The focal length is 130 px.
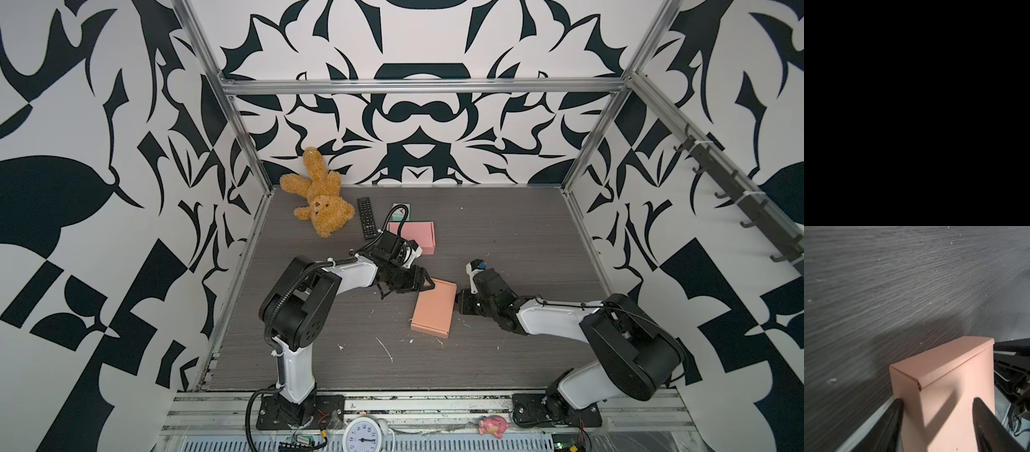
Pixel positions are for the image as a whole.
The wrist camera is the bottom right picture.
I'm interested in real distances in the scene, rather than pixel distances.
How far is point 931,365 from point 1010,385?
132mm

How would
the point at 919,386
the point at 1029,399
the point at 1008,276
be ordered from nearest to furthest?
the point at 919,386 → the point at 1029,399 → the point at 1008,276

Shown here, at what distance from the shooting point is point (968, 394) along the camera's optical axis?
102 millimetres

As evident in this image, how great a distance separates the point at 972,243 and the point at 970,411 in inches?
7.26

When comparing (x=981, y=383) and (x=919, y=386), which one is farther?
(x=981, y=383)

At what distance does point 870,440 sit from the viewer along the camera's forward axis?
0.065 meters

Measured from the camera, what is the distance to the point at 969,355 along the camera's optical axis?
0.329 ft

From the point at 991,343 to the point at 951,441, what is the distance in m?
0.087

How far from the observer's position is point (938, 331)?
135mm

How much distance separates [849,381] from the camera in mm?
93

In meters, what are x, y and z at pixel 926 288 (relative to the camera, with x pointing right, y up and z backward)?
(0.010, 0.045, -0.119)

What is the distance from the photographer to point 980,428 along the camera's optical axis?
76mm

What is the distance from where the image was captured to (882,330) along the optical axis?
101 millimetres

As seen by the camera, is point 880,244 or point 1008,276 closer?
point 880,244

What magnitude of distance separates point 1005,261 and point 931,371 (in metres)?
0.268

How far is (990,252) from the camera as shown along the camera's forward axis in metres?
0.181

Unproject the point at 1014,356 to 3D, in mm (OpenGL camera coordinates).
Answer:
(116, -19, -133)
